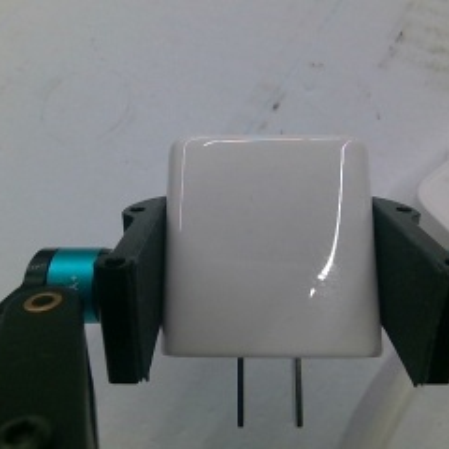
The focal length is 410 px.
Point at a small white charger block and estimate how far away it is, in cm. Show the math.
Position in the image: (270, 296)
Endpoints: (272, 137), (272, 356)
Span in the image = 356 - 137 = 219 px
Real span ~ 4.5 cm
Distance = focal length * real span / span in the image = 410 * 4.5 / 219 = 8.4 cm
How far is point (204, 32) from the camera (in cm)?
22.5
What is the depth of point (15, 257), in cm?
18.7
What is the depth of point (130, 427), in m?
0.153
